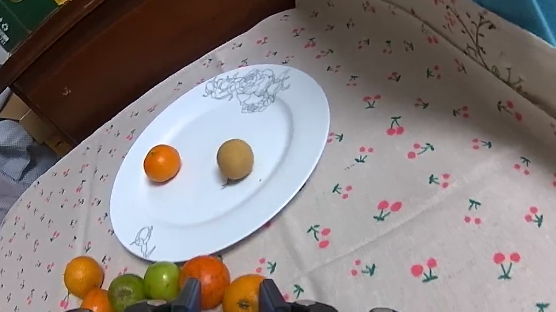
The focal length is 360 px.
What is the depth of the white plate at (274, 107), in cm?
28.3
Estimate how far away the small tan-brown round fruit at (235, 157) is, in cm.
25.5
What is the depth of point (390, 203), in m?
0.187
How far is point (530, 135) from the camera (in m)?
0.146
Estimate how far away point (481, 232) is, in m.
0.146
